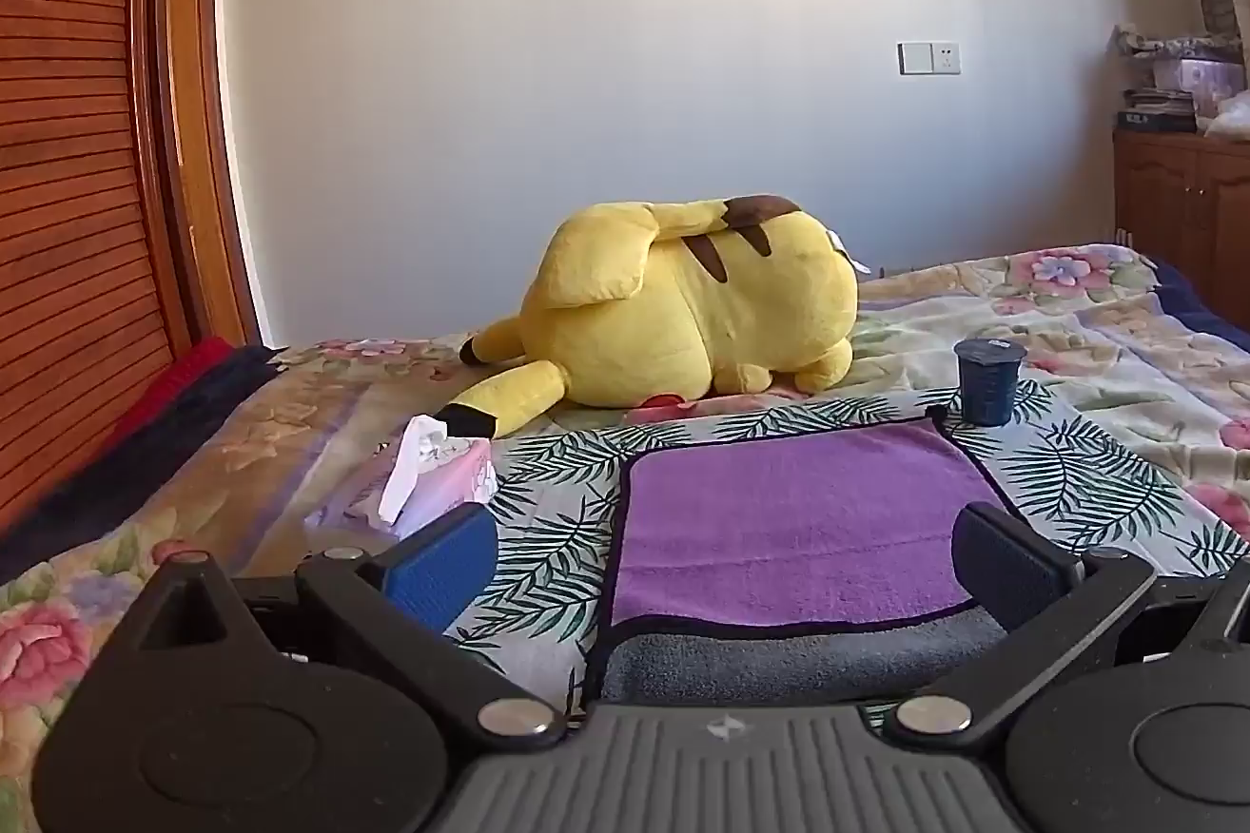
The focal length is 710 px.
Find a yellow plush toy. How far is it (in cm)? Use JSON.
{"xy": [693, 298], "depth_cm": 77.2}
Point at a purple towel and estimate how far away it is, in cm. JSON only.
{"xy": [836, 525], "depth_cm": 48.0}
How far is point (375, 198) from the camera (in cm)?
166.6
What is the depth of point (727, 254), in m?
0.784
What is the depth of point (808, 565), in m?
0.439
